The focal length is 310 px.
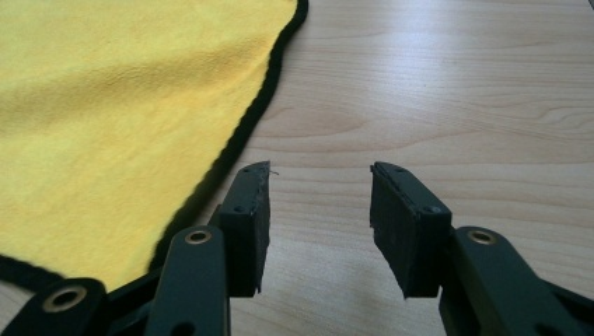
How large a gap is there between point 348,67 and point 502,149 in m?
0.108

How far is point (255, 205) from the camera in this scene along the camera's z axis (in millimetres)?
75

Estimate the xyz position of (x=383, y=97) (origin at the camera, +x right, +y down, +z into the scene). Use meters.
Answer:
(0.055, -0.045, 0.193)

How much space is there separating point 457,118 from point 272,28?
163 millimetres

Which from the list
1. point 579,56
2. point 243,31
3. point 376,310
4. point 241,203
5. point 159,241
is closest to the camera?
point 241,203

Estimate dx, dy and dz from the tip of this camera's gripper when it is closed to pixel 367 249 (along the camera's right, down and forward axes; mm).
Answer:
(23, 30, 24)

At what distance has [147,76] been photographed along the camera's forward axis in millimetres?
224

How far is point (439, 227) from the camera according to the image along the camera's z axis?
0.068m

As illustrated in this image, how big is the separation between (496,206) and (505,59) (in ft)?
0.388

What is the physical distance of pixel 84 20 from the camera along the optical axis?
29.6 cm

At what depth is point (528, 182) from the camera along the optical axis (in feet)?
0.485

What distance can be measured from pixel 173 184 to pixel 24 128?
0.128 m

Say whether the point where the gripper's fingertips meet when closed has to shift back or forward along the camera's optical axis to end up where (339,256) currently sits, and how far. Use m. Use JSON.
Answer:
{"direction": "forward", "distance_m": 0.024}

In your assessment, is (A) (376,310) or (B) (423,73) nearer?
(A) (376,310)

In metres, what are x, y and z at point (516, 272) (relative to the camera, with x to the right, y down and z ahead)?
(0.042, 0.020, 0.057)

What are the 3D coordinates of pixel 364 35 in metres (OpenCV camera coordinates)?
(0.053, -0.102, 0.235)

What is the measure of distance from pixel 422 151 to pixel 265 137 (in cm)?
8.9

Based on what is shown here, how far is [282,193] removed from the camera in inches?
6.24

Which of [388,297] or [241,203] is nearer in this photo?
[241,203]

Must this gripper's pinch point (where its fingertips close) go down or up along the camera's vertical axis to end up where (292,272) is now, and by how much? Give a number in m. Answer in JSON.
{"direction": "down", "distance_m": 0.040}

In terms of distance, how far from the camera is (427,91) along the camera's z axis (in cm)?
19.2

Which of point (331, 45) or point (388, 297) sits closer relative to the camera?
point (388, 297)

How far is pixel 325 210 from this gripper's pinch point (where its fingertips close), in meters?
0.041

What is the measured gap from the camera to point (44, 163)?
188mm

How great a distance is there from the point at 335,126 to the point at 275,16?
14.3 centimetres

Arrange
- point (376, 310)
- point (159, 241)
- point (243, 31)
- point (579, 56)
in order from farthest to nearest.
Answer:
point (243, 31) → point (579, 56) → point (159, 241) → point (376, 310)

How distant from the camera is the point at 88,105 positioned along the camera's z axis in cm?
21.3
